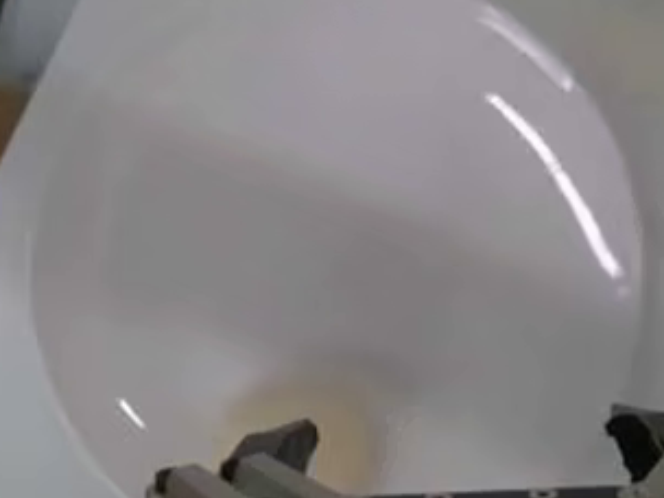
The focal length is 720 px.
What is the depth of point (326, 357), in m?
0.385
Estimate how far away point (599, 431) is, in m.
0.395
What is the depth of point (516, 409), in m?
0.395
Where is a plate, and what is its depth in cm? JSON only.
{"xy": [337, 239], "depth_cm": 39.0}
